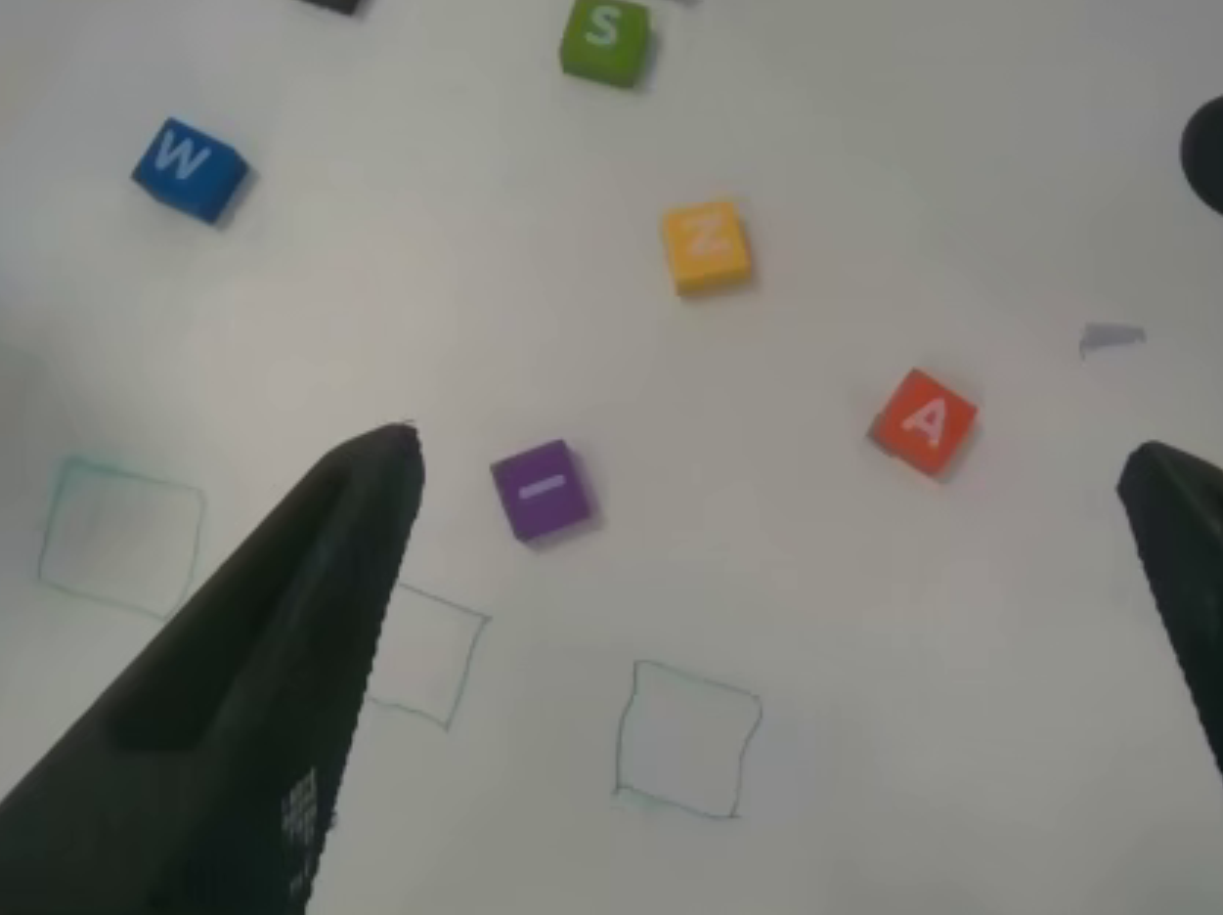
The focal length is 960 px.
the yellow block span across - 0.032 metres
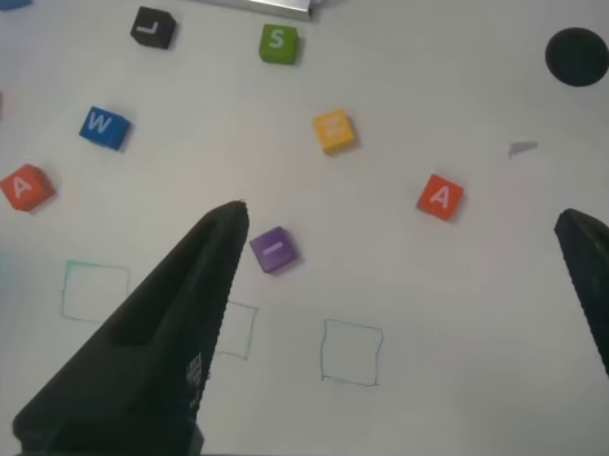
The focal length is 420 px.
the block span across - 0.032 metres
